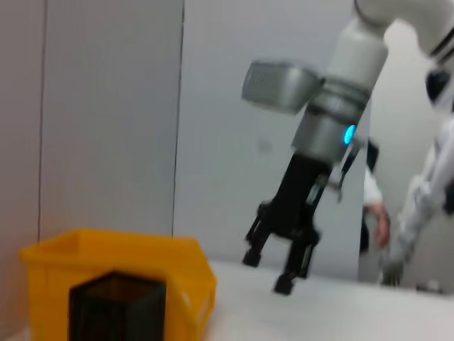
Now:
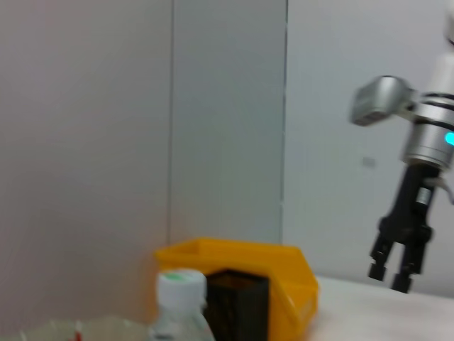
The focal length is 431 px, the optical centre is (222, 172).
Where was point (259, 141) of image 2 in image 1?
[153, 117]
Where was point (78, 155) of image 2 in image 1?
out of view
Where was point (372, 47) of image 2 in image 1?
[274, 22]
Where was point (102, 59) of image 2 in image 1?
out of view
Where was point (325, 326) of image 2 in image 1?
[221, 323]
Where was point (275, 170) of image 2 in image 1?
[169, 149]
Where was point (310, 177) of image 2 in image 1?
[206, 158]
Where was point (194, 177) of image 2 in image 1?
[74, 158]
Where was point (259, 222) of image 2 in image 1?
[150, 207]
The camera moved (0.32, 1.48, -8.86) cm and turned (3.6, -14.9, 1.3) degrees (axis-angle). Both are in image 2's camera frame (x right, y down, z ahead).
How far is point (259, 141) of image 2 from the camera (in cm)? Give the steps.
In image 1: (153, 117)
Lens distortion: small
Without the rotation = (153, 117) rotated by (-3.6, 14.9, -1.3) degrees = (265, 145)
Shift in x = 265 - 259 = 6 px, too small to triangulate
Estimated depth: about 94.5 cm
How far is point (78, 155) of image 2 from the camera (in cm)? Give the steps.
In image 1: out of view, so can't triangulate
Estimated depth: about 56.0 cm
